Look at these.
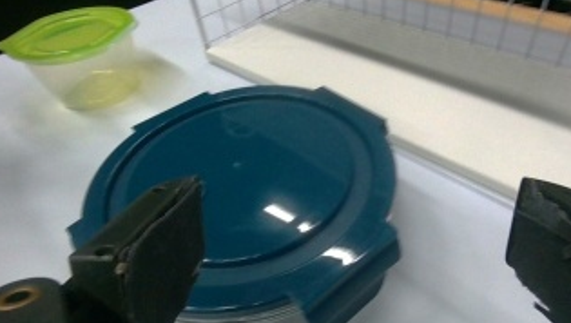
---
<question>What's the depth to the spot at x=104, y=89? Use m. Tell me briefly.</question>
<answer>Depth: 0.373 metres.</answer>
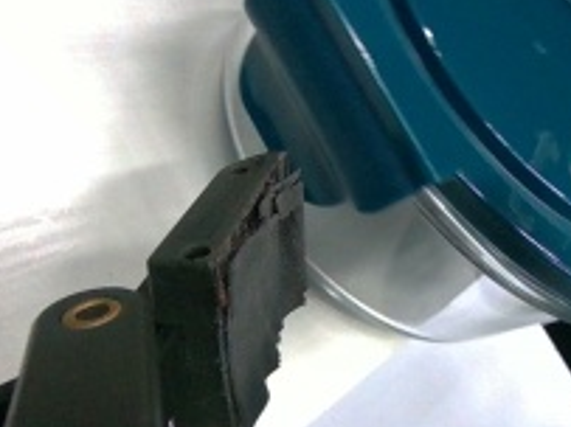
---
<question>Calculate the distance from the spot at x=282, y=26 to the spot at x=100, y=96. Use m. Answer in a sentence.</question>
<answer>It comes to 0.060 metres.</answer>
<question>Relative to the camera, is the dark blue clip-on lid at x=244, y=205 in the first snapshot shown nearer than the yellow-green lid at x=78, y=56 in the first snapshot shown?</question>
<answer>yes</answer>
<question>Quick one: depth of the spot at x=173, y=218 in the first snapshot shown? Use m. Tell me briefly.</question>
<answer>0.081 metres, roughly.</answer>
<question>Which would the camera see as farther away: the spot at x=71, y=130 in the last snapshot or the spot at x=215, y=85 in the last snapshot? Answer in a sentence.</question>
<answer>My answer is the spot at x=215, y=85 in the last snapshot.</answer>
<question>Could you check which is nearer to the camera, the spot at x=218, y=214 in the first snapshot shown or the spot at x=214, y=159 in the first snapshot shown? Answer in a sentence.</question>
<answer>The closer one is the spot at x=218, y=214 in the first snapshot shown.</answer>
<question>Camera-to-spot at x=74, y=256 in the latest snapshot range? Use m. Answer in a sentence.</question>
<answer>The spot at x=74, y=256 in the latest snapshot sits about 0.134 metres away.</answer>
